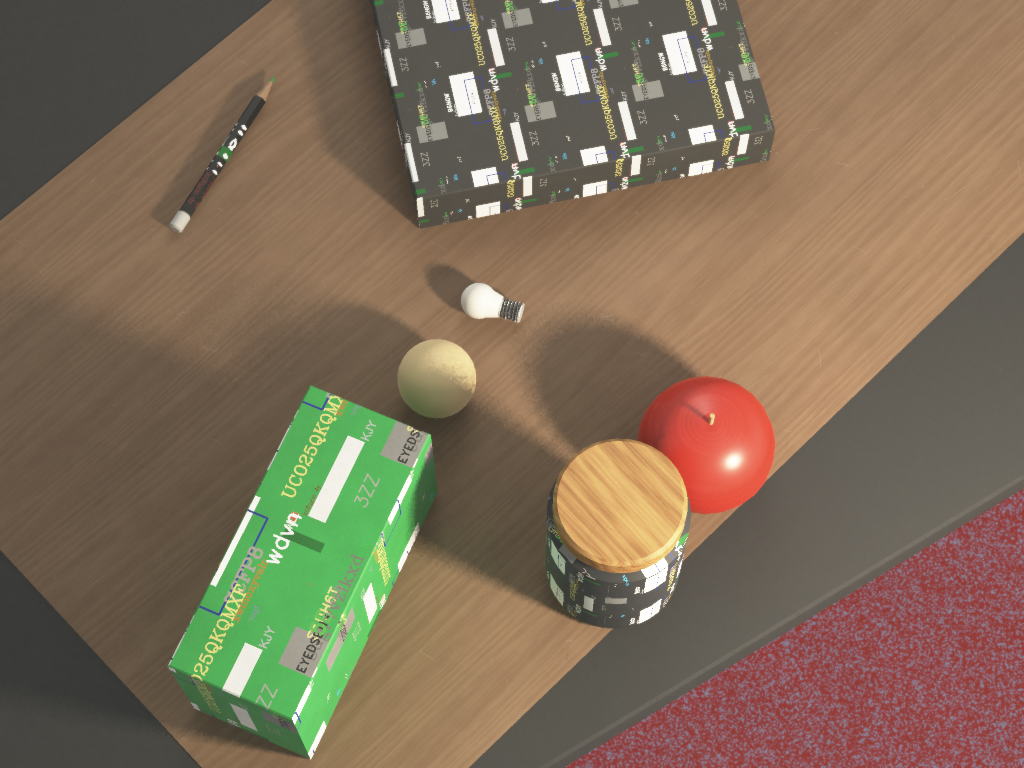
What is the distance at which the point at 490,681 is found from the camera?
1.115 meters

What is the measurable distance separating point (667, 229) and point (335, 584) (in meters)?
0.307

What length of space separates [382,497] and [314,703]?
10.7 cm

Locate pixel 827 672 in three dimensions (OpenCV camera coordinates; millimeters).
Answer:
(301, 275, 2032)

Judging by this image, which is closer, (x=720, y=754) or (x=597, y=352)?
(x=597, y=352)

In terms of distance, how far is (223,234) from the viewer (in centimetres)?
121.3

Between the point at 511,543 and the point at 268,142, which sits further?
the point at 268,142

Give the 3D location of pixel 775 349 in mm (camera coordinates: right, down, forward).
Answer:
(146, -19, 1184)

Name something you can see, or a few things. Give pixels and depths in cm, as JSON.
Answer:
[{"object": "jar", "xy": [616, 533], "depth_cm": 102.9}, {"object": "box", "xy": [307, 572], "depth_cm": 104.4}]

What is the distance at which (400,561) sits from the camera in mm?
1127

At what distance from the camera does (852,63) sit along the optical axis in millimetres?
1251

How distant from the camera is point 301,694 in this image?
1.022 meters

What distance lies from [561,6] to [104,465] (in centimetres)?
36.7

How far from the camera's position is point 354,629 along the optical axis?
3.534ft

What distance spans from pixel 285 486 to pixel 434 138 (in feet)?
0.788

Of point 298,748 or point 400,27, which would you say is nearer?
point 298,748

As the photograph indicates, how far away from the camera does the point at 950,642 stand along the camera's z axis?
2042 millimetres

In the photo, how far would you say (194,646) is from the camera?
3.382 feet
